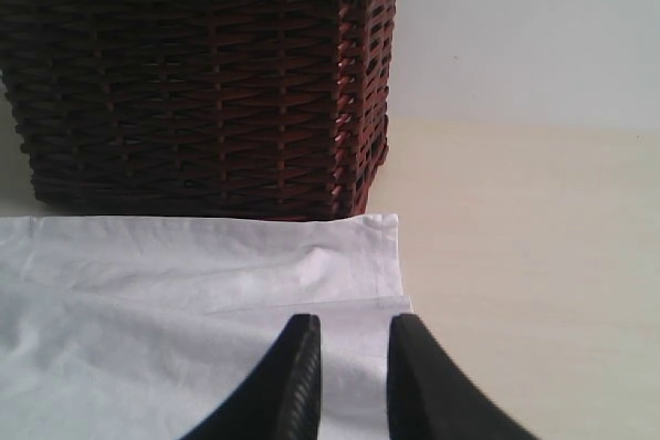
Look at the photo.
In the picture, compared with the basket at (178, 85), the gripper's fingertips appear lower.
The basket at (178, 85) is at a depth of 37 centimeters.
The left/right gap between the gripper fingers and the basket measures 12 centimeters left.
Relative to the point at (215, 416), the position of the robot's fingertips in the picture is higher.
